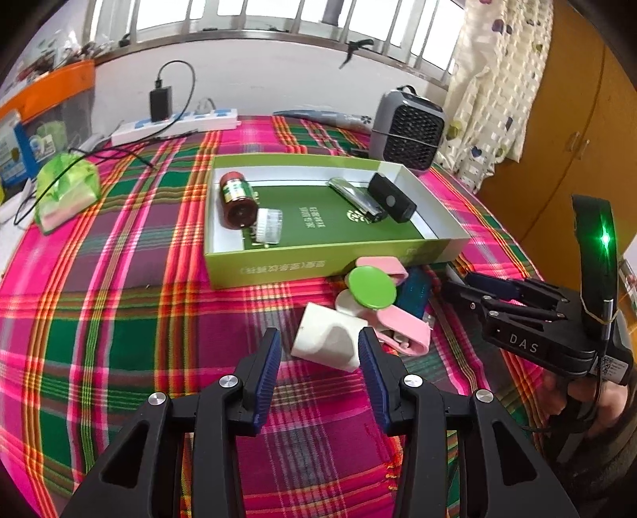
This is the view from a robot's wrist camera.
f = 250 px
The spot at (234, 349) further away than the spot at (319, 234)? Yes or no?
no
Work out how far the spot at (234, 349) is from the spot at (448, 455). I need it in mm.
158 millimeters
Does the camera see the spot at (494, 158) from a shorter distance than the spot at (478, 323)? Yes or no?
no
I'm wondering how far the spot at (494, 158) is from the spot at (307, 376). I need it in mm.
1096 millimeters
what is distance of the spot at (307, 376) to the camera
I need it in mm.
136 millimeters
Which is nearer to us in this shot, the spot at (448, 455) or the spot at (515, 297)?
the spot at (448, 455)
